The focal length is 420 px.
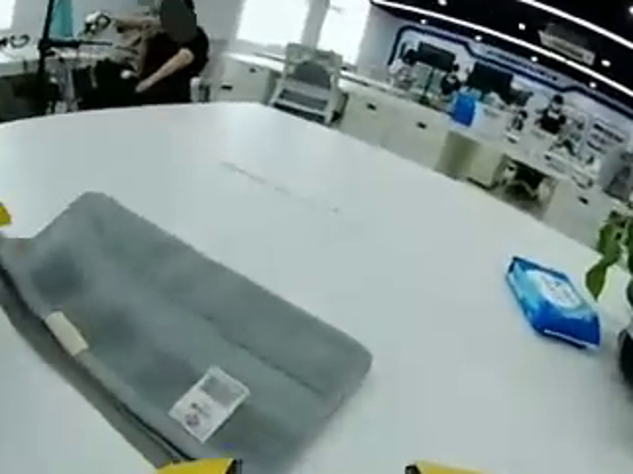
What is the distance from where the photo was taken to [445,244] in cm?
62.9

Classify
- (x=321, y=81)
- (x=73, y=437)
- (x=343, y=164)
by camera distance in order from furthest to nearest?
(x=321, y=81) → (x=343, y=164) → (x=73, y=437)

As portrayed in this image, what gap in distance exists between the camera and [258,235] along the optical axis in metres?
0.501

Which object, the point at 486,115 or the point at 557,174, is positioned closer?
the point at 557,174

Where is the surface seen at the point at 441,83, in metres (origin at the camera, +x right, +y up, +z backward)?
(1.490, 1.862, -4.604)

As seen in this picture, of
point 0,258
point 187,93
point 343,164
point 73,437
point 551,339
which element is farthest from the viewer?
point 187,93

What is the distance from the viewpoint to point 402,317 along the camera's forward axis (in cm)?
42.0

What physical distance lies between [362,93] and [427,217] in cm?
238.3

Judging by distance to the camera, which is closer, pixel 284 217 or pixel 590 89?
pixel 284 217

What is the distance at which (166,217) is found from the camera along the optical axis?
0.485 metres

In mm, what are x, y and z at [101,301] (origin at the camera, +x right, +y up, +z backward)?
(-172, -50, -297)

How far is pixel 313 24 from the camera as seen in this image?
547.6 cm

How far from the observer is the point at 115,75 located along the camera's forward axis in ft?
6.943

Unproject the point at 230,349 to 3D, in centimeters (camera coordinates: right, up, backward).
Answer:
(-6.1, -7.9, -28.3)

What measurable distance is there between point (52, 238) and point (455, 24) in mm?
6620

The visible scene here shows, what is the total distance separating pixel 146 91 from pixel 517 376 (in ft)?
7.851

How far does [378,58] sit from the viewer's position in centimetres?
593.3

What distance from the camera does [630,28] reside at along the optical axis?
339.6 cm

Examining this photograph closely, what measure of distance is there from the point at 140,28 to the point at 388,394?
2730 mm

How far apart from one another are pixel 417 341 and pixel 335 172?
49.2 centimetres

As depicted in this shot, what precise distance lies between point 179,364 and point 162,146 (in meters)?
0.560

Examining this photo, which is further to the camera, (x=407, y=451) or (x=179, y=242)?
(x=179, y=242)

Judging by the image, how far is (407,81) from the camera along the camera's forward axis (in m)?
4.688
